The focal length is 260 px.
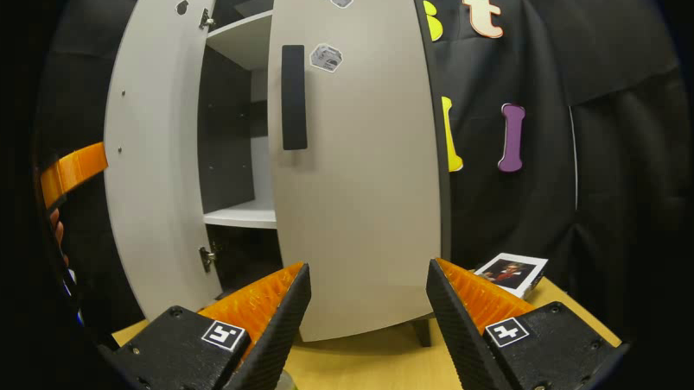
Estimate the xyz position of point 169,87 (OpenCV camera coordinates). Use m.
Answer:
(-0.369, -0.236, 0.388)

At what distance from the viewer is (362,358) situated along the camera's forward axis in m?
0.413

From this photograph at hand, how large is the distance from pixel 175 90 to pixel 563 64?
1.317m

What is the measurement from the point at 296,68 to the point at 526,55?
0.960 metres

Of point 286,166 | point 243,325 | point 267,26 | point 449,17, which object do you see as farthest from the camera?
point 449,17

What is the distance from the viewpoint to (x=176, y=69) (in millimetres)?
393

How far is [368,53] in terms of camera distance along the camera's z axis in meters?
0.290

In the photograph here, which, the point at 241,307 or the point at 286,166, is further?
the point at 286,166

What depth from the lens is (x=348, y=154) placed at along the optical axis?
0.990 ft

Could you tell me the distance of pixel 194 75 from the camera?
18.21 inches

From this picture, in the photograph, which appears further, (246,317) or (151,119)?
(151,119)

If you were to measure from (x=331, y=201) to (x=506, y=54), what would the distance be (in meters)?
0.925

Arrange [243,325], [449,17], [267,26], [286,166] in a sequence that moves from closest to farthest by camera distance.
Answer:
1. [243,325]
2. [286,166]
3. [267,26]
4. [449,17]

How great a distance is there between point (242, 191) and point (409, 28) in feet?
2.126

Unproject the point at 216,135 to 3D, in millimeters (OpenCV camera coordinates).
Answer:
(-337, -164, 591)

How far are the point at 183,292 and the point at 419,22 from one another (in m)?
0.718

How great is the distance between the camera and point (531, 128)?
0.737 m

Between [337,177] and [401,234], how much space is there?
0.119 metres

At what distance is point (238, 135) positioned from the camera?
2.290 feet

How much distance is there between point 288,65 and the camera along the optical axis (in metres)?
0.255

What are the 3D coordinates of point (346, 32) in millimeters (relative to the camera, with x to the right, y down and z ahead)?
(-4, -238, 276)

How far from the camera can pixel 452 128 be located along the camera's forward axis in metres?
0.784
